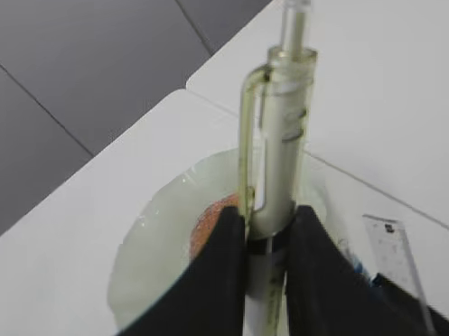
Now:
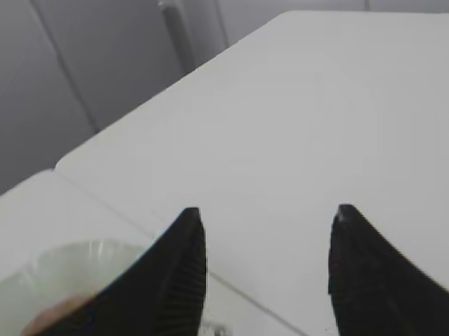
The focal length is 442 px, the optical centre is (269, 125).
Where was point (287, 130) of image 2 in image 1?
[404, 32]
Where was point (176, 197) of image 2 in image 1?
hidden
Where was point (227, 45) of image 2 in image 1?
out of view
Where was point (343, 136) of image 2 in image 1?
out of view
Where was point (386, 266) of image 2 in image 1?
on the gripper
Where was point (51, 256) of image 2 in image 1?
[205, 162]
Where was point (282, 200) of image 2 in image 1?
[406, 104]
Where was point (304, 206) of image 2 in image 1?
[430, 108]
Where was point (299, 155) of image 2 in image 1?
[420, 57]
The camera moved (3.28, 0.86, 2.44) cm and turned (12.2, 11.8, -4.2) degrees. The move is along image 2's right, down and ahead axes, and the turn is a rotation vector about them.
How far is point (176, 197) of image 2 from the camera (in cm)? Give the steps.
Same point in image 1: hidden, so can't triangulate
Estimated depth ≈ 56.7 cm
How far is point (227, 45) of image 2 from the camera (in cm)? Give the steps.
Same point in image 1: out of view, so can't triangulate
Estimated depth ≈ 133.2 cm
